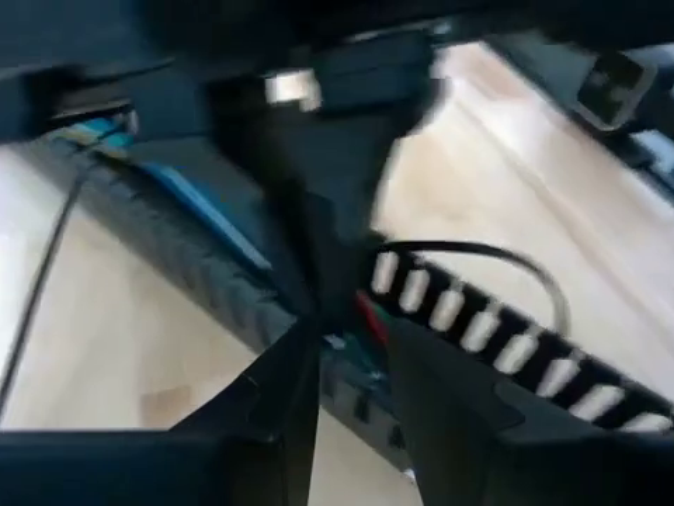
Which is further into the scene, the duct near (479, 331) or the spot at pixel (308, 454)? The duct near (479, 331).
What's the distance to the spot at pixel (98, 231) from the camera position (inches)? 8.9 inches.
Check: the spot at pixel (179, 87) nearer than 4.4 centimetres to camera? No.
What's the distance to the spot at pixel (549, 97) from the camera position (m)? 0.350 metres.
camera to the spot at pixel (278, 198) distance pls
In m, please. 0.124 metres.
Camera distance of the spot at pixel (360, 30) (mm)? 98 millimetres.
